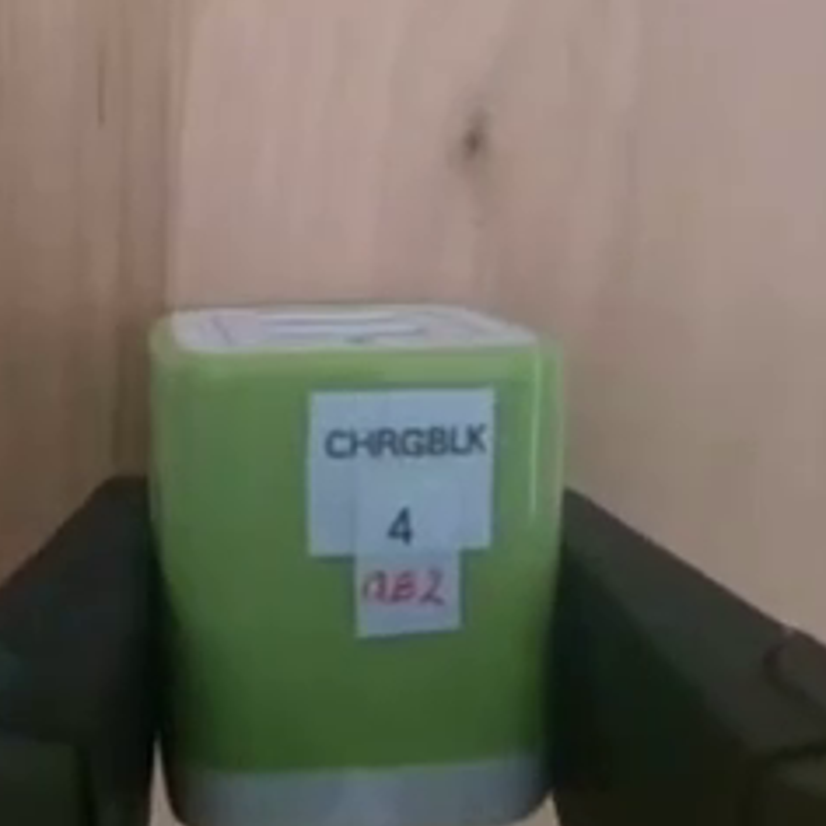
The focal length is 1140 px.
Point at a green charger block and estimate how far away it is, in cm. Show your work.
Position in the image: (362, 456)
Opposite edges: (167, 579), (555, 570)
Size in the image = sqrt((555 - 167)^2 + (579 - 570)^2) = 388 px
Real size ≈ 3.0 cm
Distance = focal length * real size / size in the image = 1140 * 3.0 / 388 = 8.8 cm
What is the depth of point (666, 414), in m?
0.120
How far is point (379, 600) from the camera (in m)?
0.084
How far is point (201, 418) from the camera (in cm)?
8.3
